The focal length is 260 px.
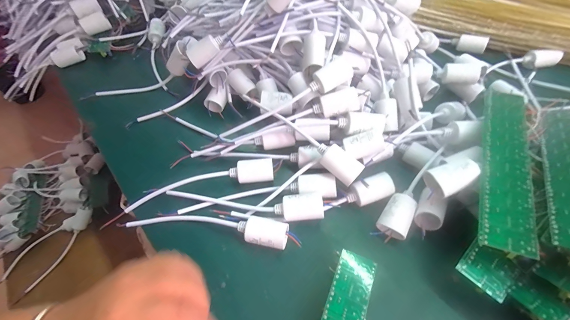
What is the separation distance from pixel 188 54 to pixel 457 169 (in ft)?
1.20

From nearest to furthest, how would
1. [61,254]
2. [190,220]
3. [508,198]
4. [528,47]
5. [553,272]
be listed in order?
[553,272], [508,198], [190,220], [528,47], [61,254]

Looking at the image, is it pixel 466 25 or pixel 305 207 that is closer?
pixel 305 207

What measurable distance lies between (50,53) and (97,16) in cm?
11.2

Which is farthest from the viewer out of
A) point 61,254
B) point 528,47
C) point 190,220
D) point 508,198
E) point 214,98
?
point 61,254

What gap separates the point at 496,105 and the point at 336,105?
7.13 inches

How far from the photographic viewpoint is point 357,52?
1.188ft

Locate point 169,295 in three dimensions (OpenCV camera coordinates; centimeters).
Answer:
(-8.4, 9.9, 19.2)

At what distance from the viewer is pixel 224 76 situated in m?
0.39

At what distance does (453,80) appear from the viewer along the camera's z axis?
38.5cm

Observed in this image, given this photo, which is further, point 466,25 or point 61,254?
point 61,254

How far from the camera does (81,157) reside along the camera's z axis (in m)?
0.61

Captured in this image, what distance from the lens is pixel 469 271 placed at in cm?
23.1

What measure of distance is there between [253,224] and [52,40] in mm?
527

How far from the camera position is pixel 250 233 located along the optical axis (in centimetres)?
27.5

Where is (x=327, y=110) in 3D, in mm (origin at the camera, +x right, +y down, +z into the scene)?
(51, -60, 318)

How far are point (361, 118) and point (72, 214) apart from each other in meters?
0.65

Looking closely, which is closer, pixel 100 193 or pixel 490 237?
pixel 490 237

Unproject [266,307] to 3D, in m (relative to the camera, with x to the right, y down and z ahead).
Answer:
(-0.018, 0.143, 0.256)

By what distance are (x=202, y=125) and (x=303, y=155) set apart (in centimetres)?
17.8

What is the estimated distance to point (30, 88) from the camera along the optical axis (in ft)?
1.67

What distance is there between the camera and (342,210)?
30.6 centimetres

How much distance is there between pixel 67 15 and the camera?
46.7cm
